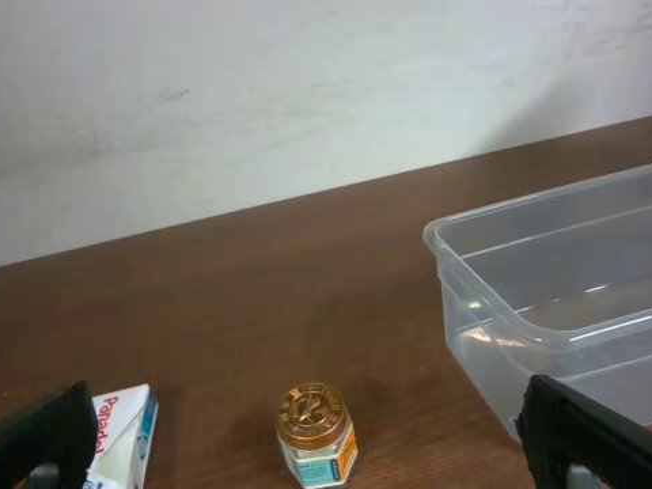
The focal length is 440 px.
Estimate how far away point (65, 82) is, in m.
0.52
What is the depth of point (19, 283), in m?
0.55
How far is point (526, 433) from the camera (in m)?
0.09
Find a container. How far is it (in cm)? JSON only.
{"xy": [315, 423], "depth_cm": 23.6}
